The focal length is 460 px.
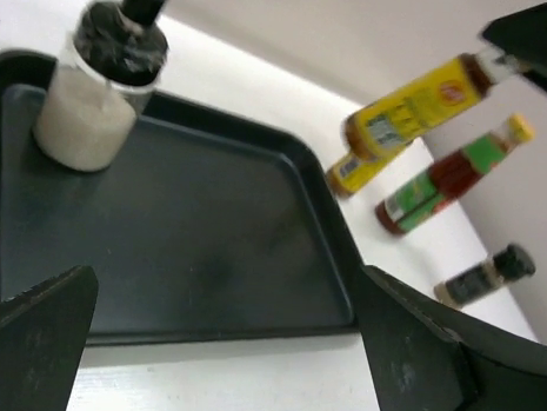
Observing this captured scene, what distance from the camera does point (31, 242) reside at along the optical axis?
11.05 inches

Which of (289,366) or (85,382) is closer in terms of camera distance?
(85,382)

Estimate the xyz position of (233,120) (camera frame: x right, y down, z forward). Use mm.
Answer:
(-42, -87, 475)

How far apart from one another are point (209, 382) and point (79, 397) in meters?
0.090

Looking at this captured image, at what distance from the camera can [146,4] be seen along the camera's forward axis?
0.880 feet

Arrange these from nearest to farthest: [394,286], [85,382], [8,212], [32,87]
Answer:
[394,286] < [85,382] < [8,212] < [32,87]

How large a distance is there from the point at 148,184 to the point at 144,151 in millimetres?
37

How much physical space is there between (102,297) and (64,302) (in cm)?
18.3

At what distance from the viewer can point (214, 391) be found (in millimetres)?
303

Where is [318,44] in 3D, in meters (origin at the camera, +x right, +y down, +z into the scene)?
(0.065, -0.240, 0.701)

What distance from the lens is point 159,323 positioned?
305 millimetres

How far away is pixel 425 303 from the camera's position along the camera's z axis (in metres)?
0.107

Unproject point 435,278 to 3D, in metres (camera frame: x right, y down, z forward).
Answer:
(0.206, 0.094, 0.598)

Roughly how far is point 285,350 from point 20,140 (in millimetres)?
257

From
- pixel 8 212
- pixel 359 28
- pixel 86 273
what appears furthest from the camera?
pixel 359 28

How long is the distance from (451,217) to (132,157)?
550 mm

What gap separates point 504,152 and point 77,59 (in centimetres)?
43.4

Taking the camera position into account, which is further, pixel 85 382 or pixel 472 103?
pixel 472 103

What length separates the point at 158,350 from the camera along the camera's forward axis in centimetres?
29.5

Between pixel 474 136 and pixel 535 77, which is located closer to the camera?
pixel 535 77

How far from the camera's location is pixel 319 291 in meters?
0.435

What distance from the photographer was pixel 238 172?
46.5 centimetres

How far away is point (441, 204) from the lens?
1.813 feet
